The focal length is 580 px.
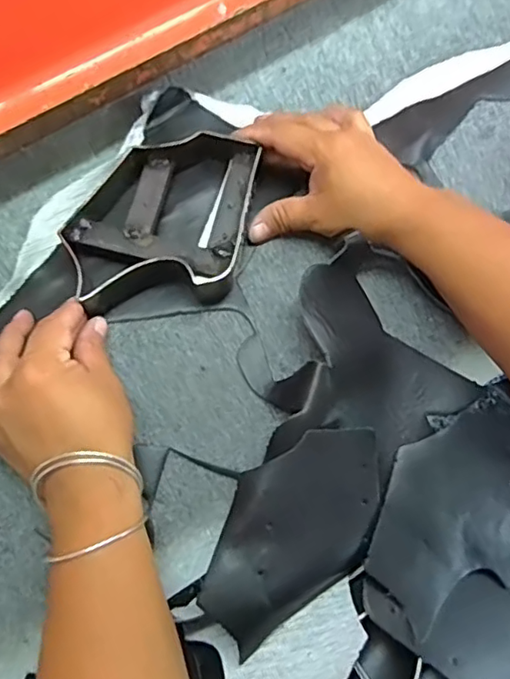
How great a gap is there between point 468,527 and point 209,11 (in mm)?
396

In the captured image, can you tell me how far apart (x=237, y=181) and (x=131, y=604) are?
29.2 centimetres

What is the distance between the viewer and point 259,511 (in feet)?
1.19

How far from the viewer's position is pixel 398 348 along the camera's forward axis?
0.41 meters

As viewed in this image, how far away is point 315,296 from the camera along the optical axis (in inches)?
15.86

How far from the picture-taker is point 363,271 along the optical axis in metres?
0.43

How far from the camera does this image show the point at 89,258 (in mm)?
432

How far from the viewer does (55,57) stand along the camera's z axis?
1.283ft

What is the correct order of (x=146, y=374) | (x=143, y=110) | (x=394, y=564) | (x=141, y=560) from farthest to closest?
1. (x=143, y=110)
2. (x=146, y=374)
3. (x=394, y=564)
4. (x=141, y=560)

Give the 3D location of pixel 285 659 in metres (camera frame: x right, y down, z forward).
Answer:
(0.019, 0.196, 0.351)

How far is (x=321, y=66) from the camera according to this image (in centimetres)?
49.3

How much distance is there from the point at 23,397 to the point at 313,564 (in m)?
0.20

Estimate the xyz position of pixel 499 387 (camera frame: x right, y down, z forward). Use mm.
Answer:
(169, 34, 402)

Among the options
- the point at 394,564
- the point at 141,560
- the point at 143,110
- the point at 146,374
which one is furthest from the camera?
the point at 143,110

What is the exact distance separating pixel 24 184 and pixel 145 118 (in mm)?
107

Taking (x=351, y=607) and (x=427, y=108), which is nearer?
(x=351, y=607)

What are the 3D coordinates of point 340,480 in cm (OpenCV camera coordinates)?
(5.4, 9.0, 36.7)

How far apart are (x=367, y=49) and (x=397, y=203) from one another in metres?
0.20

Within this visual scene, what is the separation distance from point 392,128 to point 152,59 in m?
0.19

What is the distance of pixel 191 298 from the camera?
0.42 m

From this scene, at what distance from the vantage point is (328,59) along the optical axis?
0.49 metres

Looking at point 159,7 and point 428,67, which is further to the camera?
point 428,67

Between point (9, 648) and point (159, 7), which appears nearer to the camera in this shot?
point (9, 648)
